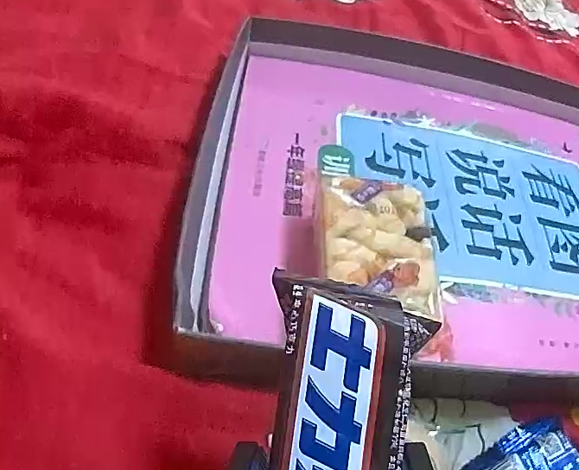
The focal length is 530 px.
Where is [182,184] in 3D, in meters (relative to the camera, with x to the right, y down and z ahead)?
(-0.051, -0.025, 0.255)

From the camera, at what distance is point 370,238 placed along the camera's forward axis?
8.34 inches

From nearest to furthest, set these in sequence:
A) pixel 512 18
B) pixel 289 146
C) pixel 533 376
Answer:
pixel 533 376 < pixel 289 146 < pixel 512 18

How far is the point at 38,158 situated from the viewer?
25.9 cm

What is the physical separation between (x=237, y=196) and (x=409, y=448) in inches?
6.68

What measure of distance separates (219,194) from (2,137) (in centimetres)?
12.6

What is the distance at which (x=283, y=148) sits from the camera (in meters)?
0.283

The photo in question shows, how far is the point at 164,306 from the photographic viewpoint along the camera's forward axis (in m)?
0.214

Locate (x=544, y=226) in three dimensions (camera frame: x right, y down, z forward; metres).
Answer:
(0.142, -0.008, 0.277)

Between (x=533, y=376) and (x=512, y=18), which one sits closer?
(x=533, y=376)

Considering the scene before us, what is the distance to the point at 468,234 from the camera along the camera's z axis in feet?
0.860

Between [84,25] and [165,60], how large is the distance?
79mm

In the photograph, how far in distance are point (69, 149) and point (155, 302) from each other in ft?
0.339

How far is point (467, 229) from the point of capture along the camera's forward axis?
10.39 inches

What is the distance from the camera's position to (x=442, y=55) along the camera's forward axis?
1.084ft

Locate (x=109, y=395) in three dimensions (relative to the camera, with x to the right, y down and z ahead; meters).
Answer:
(-0.066, 0.055, 0.178)

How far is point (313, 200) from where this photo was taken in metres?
0.261

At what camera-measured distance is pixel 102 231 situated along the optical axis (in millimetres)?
234

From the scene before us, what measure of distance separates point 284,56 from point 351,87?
48 mm

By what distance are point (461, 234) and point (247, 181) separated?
0.362 ft

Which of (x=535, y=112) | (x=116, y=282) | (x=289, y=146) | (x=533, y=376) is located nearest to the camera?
(x=533, y=376)

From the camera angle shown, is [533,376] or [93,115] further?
[93,115]

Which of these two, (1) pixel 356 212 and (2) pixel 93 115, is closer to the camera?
(1) pixel 356 212
